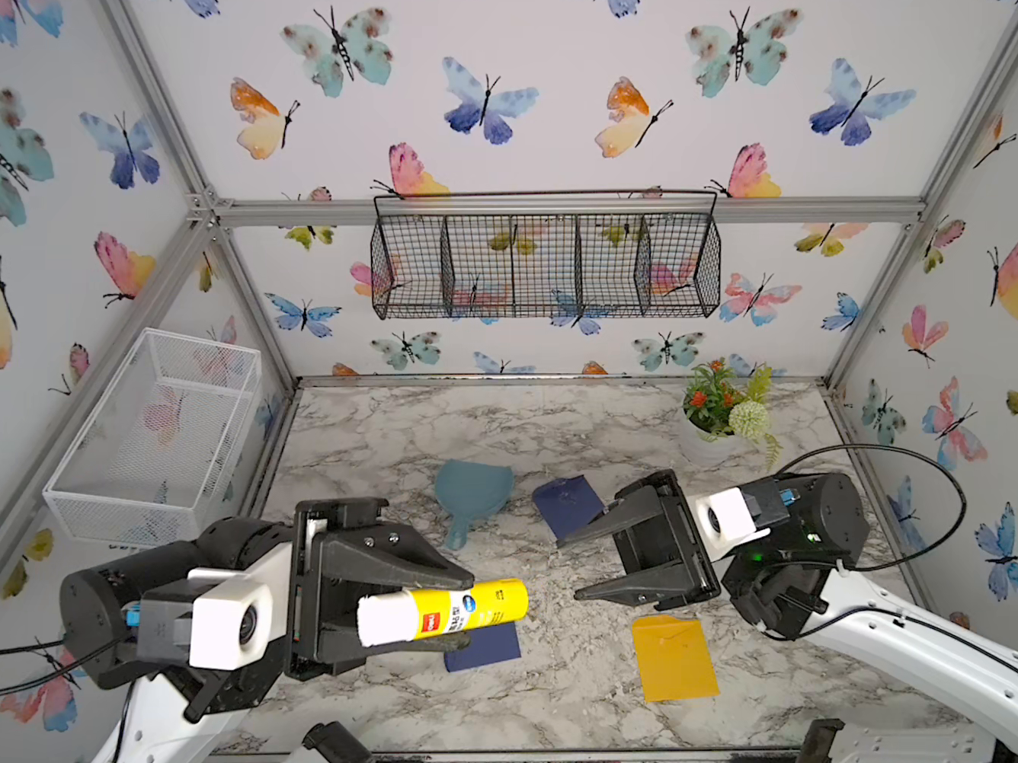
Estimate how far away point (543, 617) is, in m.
0.907
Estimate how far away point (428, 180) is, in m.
0.939
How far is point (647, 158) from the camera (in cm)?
91.4
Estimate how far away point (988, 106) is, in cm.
81.6
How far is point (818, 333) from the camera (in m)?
1.174
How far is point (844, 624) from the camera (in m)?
0.462
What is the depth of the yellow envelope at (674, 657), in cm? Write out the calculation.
Endpoints: (638, 664), (711, 650)
Actual size ≈ 11.5 cm
Apparent size = sqrt((711 - 638)^2 + (664 - 650)^2) = 74 px
Focal length ≈ 570 px
Depth = focal length * actual size / apparent size = 570 * 11.5 / 74 = 88.6 cm
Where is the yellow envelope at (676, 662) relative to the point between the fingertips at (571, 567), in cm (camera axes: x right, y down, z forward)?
18.8, 24.9, 46.3
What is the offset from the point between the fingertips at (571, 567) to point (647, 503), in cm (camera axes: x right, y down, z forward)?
5.7, -4.3, 1.8
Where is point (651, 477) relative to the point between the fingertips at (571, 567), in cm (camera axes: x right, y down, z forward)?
6.5, -6.1, 4.5
